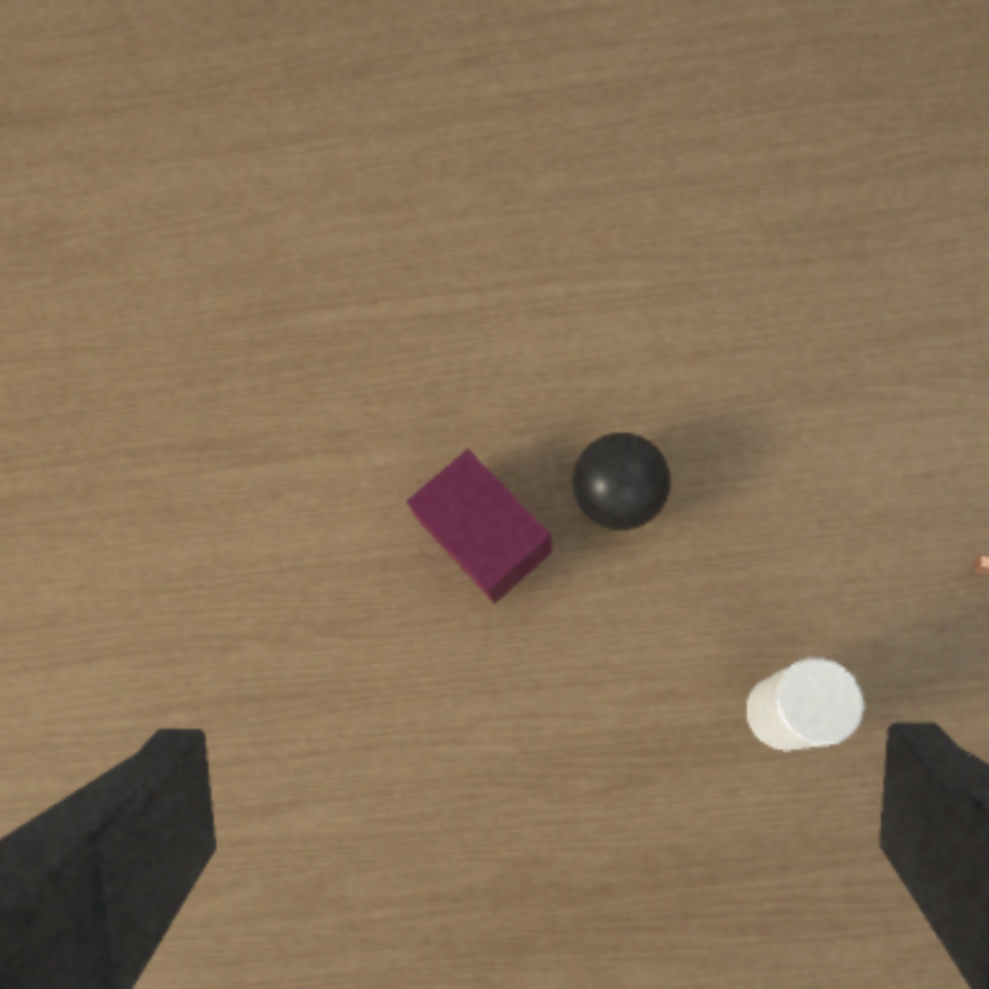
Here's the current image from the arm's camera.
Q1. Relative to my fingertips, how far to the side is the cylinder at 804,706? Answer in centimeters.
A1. 8.7 right

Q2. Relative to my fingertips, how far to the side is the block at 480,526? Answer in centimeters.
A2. 2.3 left

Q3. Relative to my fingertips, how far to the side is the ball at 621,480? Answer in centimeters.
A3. 3.1 right

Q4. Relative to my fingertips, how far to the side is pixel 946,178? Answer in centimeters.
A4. 19.1 right

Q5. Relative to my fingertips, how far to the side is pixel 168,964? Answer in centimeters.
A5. 13.9 left

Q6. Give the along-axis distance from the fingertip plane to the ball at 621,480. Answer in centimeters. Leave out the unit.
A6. 21.0

